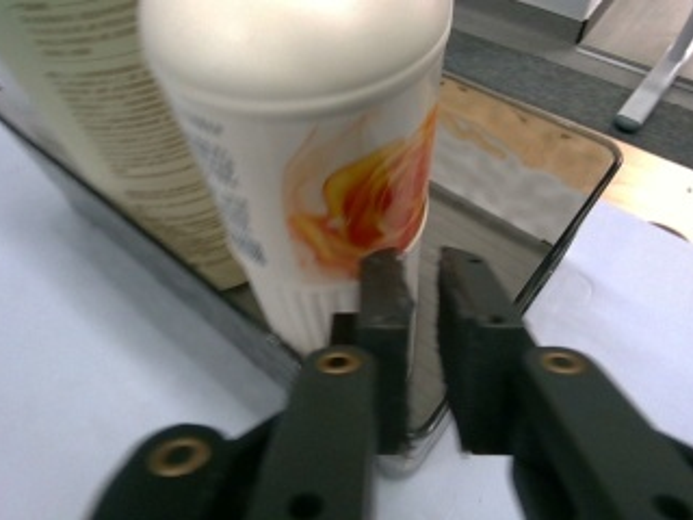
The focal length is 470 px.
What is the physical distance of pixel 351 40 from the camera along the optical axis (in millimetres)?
76

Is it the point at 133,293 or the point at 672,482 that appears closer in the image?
the point at 672,482

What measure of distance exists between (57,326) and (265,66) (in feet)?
0.756

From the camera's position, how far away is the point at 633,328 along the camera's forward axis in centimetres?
22.3

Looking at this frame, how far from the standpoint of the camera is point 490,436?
7.8 centimetres

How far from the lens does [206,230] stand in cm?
20.6

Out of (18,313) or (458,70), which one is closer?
(18,313)

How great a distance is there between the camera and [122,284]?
26.2cm

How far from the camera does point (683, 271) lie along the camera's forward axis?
0.782 ft

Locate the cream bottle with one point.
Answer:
(299, 163)

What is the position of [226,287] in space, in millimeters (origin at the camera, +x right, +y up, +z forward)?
(-60, -14, 243)

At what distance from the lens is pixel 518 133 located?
8.62 inches

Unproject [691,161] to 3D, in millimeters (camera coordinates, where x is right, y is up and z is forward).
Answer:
(866, 247, 1115)

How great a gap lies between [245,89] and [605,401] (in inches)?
2.78

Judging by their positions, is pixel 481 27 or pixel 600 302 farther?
pixel 481 27

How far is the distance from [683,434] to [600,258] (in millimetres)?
94

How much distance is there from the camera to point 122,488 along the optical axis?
0.178 feet

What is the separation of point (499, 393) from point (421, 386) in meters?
0.143
